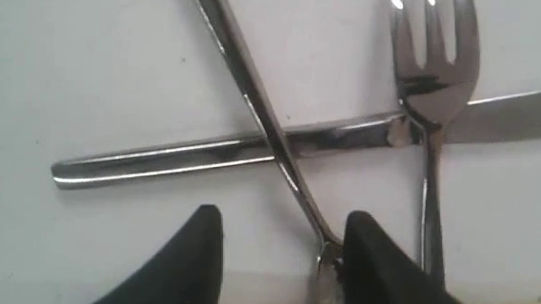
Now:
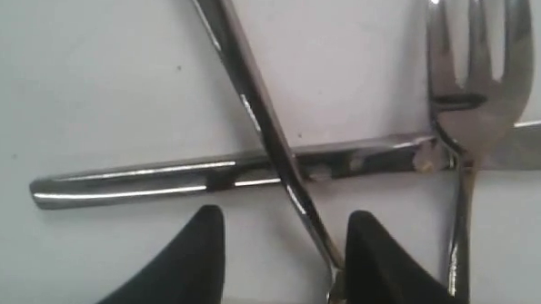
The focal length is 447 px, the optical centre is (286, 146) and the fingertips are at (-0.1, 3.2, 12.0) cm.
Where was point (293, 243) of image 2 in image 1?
[287, 216]
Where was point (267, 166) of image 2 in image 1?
[262, 145]
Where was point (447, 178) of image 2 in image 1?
[417, 152]
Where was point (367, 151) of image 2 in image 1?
[347, 129]
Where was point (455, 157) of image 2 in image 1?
[422, 132]
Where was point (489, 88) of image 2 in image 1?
[445, 70]
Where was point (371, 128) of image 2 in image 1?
[349, 107]
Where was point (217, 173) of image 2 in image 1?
[219, 152]
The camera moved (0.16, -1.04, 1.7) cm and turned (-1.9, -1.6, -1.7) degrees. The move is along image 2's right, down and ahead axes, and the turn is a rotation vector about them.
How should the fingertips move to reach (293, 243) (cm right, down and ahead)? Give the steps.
Match in image 1: (287, 216)
Lens distortion: small
Corrected for the turn = (287, 216) rotated by (1.9, 1.6, 1.7) degrees = (298, 201)
Parallax in y = 201 - 243 = -42 px
Pixels from centre = 201 - 146 = 55 px
Depth = (focal length * move down - pixels from centre * move ahead) / parallax = (447 * (-1.04) - 55 * 1.7) / (-42) = (-464.88 - 93.5) / (-42) = -558.38 / (-42) = 13.3 cm
Right of the camera = (x - centre x) * depth / focal length = (293 - 286) * 13.3 / 447 = 0.2 cm
Down from the camera = (y - centre y) * depth / focal length = (243 - 146) * 13.3 / 447 = 2.9 cm
From the fingertips = (right, down, depth) - fingertips = (0.2, 2.9, 13.3) - (-0.1, 3.2, 12.0) = (0.3, -0.3, 1.3) cm
Between the fingers? maybe
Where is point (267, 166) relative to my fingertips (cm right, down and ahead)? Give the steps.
Match in image 1: (262, 145)
Lens distortion: small
Corrected for the turn = (262, 145) rotated by (1.9, 1.6, 1.7) degrees = (275, 130)
Parallax in y = 130 - 166 = -36 px
Pixels from centre = 130 - 146 = -16 px
Depth = (focal length * move down - pixels from centre * move ahead) / parallax = (447 * (-1.04) - (-16) * 1.7) / (-36) = (-464.88 - (-27.2)) / (-36) = -437.68 / (-36) = 12.2 cm
Right of the camera = (x - centre x) * depth / focal length = (267 - 286) * 12.2 / 447 = -0.5 cm
Down from the camera = (y - centre y) * depth / focal length = (166 - 146) * 12.2 / 447 = 0.5 cm
From the fingertips = (right, down, depth) - fingertips = (-0.5, 0.5, 12.2) - (-0.1, 3.2, 12.0) = (-0.4, -2.7, 0.2) cm
Between the fingers? no
